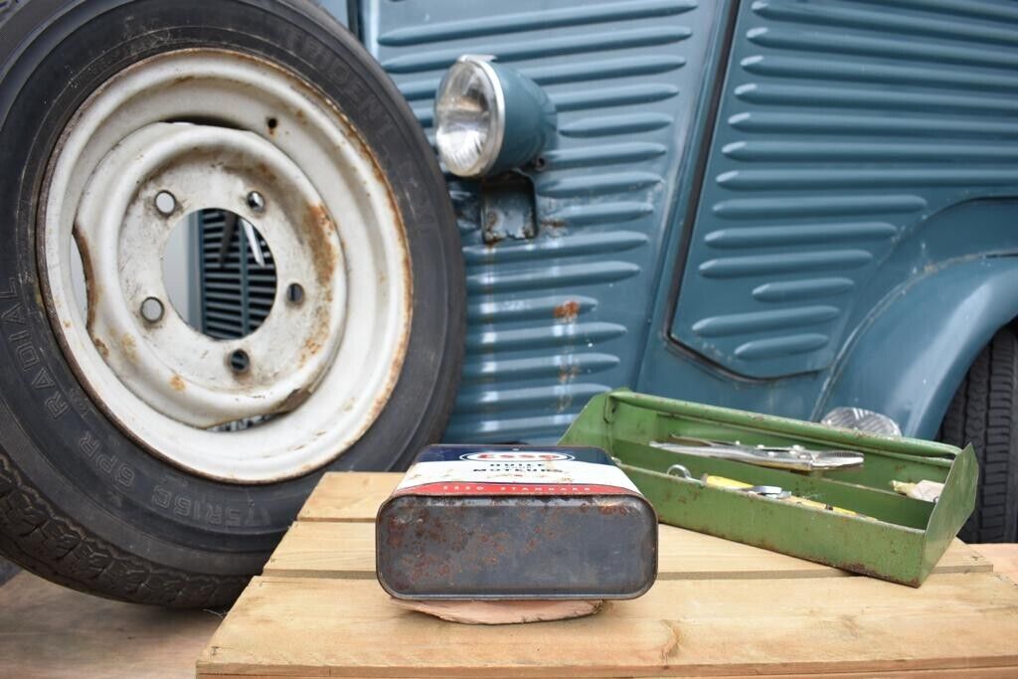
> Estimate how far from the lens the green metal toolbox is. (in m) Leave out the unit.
1.07
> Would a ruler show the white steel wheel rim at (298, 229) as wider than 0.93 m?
no
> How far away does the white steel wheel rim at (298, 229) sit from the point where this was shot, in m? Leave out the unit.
1.35
